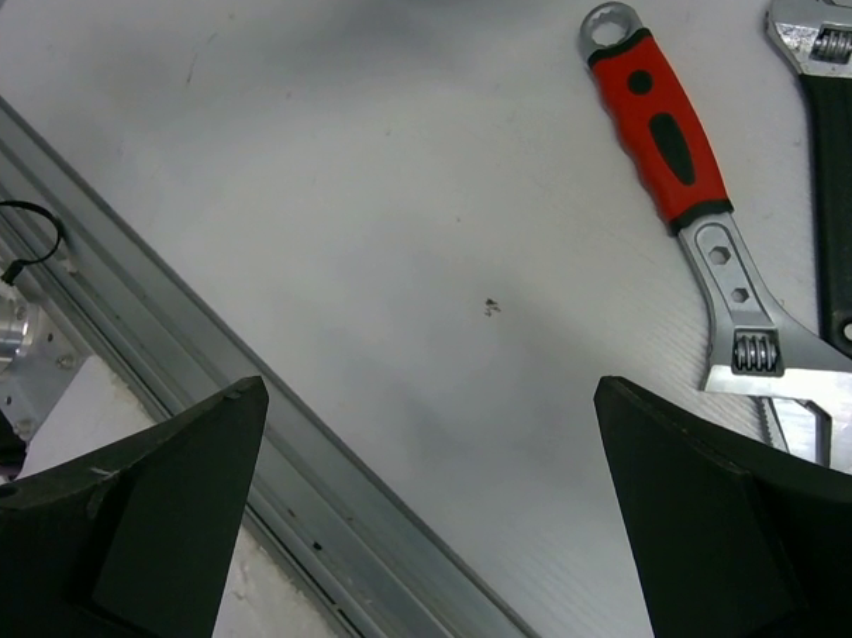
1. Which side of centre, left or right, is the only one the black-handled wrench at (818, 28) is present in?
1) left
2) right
2)
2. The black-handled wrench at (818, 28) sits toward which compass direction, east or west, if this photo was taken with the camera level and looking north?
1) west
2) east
2)
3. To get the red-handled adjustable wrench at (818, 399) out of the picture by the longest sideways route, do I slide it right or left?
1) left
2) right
1)
